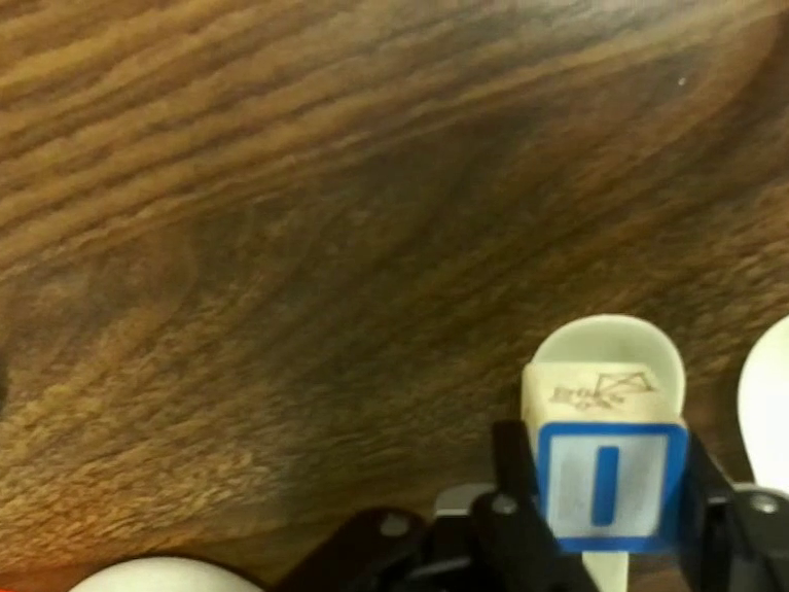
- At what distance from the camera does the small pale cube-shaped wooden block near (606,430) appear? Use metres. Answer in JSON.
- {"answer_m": 0.148}
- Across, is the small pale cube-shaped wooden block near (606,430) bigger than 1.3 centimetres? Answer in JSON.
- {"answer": true}
